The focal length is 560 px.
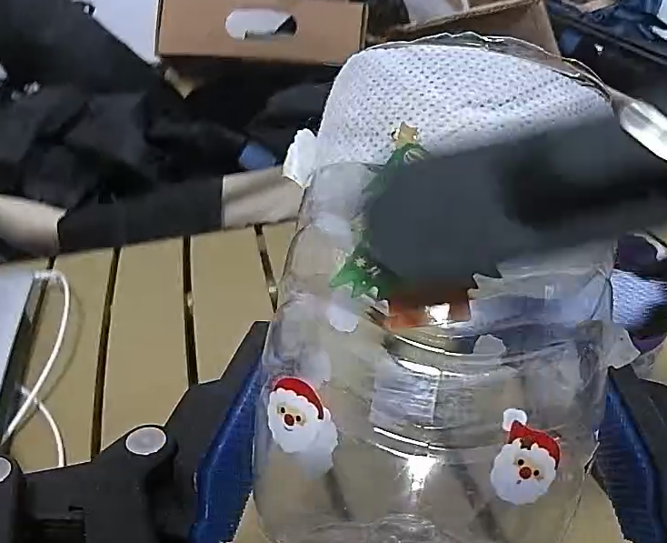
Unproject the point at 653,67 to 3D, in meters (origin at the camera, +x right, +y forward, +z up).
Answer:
(0.381, 0.556, 0.238)

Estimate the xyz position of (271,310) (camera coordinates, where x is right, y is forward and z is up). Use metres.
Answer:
(-0.041, 0.362, -0.026)

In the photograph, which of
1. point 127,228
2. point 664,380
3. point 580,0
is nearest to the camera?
point 664,380

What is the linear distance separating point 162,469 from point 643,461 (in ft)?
0.256

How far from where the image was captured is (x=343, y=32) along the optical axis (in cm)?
53.3

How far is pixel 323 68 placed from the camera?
21.23 inches

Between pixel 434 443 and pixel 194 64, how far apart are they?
534 millimetres

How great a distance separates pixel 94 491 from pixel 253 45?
0.516m

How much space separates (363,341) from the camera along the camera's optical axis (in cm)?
10.1

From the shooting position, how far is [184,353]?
1.093 ft

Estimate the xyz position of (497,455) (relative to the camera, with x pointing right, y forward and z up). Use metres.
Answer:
(0.028, 0.094, -0.034)

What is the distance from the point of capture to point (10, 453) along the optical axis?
0.266 meters

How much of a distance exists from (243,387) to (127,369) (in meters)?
0.243

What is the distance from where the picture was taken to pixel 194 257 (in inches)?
16.32

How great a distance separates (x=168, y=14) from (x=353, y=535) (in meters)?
0.532

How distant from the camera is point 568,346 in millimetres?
95

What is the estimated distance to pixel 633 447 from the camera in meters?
0.084

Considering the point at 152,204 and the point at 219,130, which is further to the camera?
the point at 219,130

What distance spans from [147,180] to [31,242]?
0.137m

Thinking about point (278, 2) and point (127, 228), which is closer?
point (127, 228)

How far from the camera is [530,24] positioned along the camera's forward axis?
1.915 ft

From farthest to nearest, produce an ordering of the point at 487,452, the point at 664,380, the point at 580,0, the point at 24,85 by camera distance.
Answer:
the point at 580,0 → the point at 24,85 → the point at 664,380 → the point at 487,452

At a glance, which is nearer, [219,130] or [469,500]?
[469,500]
